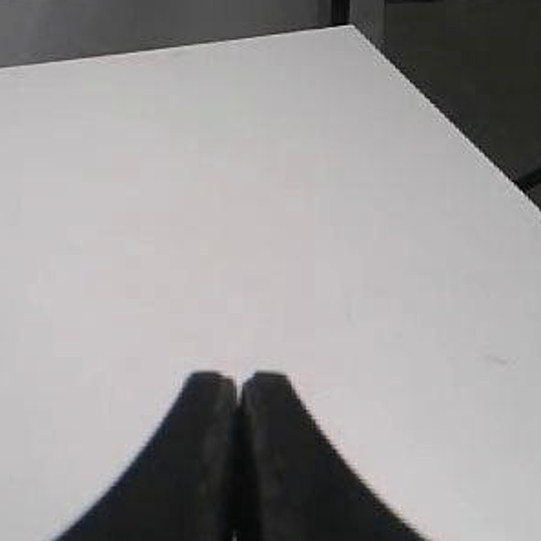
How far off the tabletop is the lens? 26.3 centimetres
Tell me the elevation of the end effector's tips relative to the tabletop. 16.7 centimetres
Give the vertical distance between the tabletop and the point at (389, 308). 0.0 centimetres
